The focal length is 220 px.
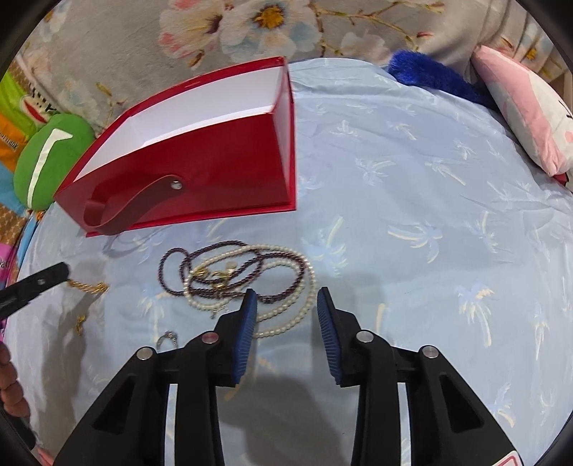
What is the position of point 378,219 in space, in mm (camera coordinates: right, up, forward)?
(77, 19, 178)

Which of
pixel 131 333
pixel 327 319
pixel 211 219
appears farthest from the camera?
pixel 211 219

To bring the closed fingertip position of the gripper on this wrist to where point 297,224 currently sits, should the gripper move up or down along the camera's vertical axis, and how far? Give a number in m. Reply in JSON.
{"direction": "up", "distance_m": 0.051}

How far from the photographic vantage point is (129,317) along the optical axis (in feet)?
0.517

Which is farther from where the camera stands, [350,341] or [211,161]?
[211,161]

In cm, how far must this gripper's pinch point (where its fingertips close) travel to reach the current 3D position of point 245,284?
4.7

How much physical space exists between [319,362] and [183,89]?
427 millimetres

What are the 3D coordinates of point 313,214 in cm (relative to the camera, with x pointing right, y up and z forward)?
(2.2, 2.3, 19.0)

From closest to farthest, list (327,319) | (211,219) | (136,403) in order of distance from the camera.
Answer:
(136,403)
(327,319)
(211,219)

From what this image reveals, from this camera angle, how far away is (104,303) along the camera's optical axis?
0.170 metres

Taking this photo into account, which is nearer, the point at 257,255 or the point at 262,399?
the point at 262,399

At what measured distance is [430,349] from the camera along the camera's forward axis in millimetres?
63

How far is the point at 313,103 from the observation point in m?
0.318

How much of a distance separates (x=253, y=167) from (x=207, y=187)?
0.153 ft

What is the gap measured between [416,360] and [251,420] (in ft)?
0.358

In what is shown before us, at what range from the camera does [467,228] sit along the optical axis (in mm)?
157

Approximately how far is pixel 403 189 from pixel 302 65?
0.386m

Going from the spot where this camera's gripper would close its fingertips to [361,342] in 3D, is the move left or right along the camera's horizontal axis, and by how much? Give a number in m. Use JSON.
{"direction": "right", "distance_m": 0.026}

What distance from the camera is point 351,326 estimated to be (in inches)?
3.33

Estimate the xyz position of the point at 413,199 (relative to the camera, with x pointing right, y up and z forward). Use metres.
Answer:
(0.119, 0.039, 0.184)

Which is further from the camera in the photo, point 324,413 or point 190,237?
point 190,237

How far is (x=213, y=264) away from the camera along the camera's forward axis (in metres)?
0.176

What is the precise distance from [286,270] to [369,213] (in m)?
0.087

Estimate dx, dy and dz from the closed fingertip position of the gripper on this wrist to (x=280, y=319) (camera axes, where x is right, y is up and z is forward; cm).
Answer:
(-0.6, -1.6, 1.5)

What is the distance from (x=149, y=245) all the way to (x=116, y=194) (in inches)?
2.64

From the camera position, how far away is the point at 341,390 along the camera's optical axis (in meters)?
0.112

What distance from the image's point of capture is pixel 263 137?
0.455ft
